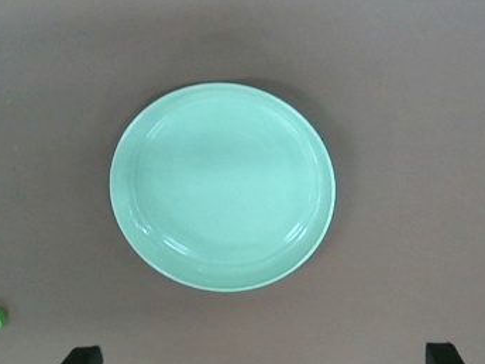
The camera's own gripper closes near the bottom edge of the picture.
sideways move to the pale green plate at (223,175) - Left: 6 cm.
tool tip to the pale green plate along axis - 34 cm.
